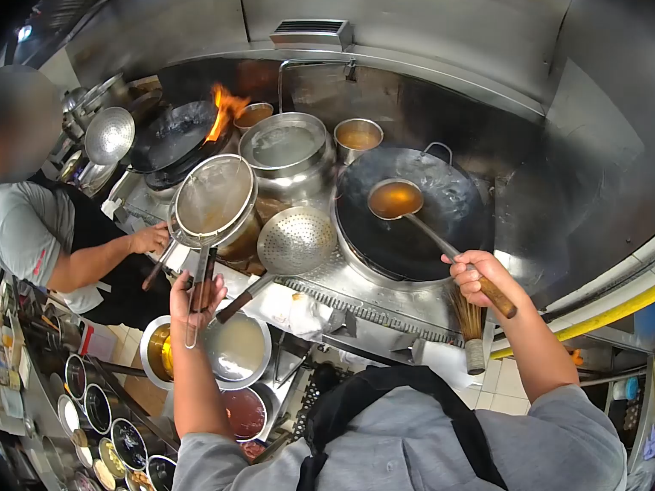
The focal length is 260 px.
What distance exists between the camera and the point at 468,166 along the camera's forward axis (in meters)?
0.842

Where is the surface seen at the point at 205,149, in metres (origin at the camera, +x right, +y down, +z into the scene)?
(-0.476, -0.369, 0.887)

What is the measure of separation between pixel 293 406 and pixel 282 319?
0.830 m

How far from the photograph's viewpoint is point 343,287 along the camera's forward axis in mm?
759

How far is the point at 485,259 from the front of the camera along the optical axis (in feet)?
1.221

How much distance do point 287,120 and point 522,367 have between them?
99.8 cm

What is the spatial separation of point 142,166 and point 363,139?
93.1 cm

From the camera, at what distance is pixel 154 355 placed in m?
0.744

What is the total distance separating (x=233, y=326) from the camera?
891mm

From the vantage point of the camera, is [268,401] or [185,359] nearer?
[185,359]

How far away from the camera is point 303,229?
0.826 meters

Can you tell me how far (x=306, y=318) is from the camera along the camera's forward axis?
606mm

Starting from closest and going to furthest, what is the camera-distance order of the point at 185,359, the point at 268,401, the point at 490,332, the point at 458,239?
1. the point at 185,359
2. the point at 490,332
3. the point at 458,239
4. the point at 268,401

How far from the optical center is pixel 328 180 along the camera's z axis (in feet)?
2.963

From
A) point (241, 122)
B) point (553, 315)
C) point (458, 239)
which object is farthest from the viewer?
point (241, 122)

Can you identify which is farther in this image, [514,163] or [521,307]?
[514,163]

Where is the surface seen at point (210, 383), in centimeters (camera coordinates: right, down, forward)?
(-20.3, 22.8, 36.6)

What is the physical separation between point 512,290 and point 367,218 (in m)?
0.453

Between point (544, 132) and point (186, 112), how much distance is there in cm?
140.7

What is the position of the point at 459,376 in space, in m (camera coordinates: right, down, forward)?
(0.334, 0.337, 0.549)

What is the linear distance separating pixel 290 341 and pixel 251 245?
0.900m

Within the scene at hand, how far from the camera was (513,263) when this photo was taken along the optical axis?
0.647 m

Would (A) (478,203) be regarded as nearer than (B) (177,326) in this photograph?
No
